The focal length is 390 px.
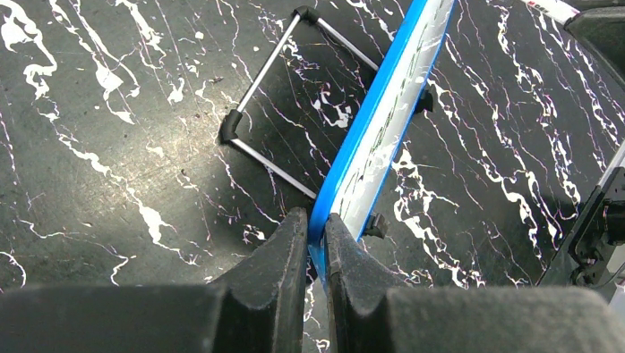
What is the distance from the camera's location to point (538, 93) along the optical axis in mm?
523

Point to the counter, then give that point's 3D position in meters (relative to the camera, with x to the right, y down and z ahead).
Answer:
(81, 130), at (-0.161, -0.032, 0.272)

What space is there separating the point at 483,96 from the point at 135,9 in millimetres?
387

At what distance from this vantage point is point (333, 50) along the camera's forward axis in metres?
0.376

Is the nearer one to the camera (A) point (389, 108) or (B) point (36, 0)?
(A) point (389, 108)

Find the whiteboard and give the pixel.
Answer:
(387, 117)

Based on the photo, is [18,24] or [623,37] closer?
[623,37]

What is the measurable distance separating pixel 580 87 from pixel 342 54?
0.427 meters

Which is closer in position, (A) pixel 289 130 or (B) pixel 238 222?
(B) pixel 238 222

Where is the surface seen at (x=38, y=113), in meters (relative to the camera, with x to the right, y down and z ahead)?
(-0.185, -0.043, 0.261)

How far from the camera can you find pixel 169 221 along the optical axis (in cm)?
29.1

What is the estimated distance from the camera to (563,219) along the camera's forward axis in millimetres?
516

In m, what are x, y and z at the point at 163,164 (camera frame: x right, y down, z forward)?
(-0.112, -0.009, 0.294)

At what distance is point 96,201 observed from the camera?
0.271 meters

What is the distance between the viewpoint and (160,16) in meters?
0.304

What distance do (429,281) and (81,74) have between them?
1.179 feet

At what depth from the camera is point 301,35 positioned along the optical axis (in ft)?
1.184

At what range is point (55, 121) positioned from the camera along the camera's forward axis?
26.5cm

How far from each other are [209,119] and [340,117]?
0.410 feet
